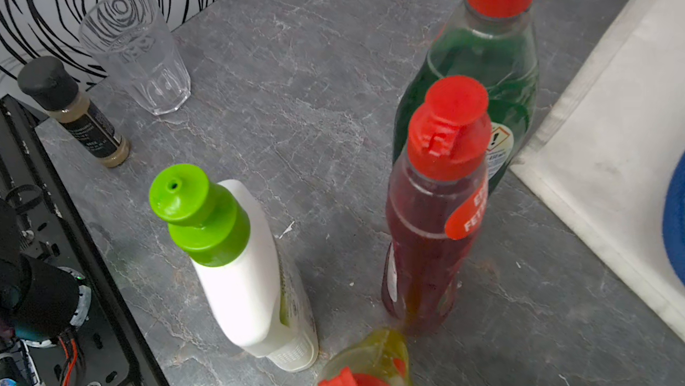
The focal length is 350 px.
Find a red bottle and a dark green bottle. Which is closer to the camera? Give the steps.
Red bottle: at (437, 196), depth: about 14.2 cm
Dark green bottle: at (482, 46), depth: about 17.8 cm
Comparison: 14.2 < 17.8
Closer: red bottle
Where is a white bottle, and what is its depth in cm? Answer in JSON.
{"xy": [216, 217], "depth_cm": 13.8}
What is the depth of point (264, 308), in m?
0.17
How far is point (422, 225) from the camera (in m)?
0.15
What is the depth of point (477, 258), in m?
0.31
